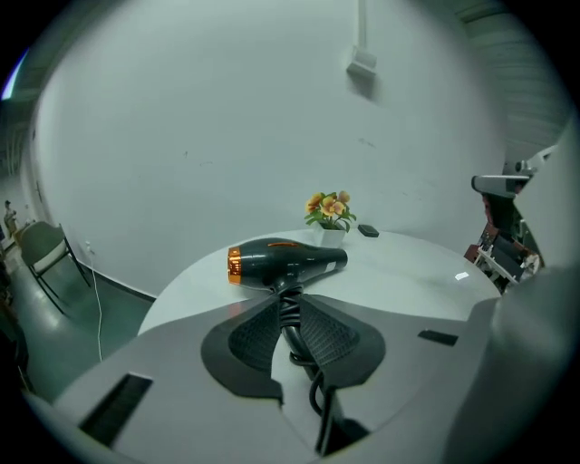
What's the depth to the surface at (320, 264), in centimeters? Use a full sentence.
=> The surface at (320, 264) has a depth from the camera of 23.4 centimeters.
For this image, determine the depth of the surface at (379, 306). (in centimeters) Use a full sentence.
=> The z-distance from the camera to the surface at (379, 306) is 23.1 centimeters.
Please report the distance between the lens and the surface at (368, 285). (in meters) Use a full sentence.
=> The surface at (368, 285) appears at a camera distance of 0.277 meters.
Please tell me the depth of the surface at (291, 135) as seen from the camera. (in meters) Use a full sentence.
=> The surface at (291, 135) appears at a camera distance of 0.364 meters.
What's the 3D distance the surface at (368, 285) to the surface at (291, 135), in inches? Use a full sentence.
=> The distance from the surface at (368, 285) to the surface at (291, 135) is 18.1 inches.
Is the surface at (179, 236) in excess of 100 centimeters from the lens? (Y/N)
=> N
